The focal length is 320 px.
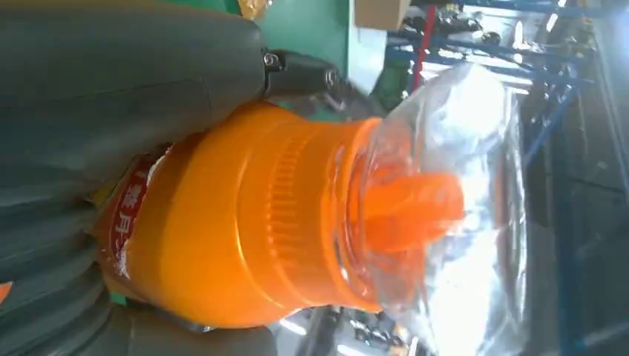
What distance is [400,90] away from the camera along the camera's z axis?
225.0cm

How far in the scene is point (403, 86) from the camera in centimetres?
224.2
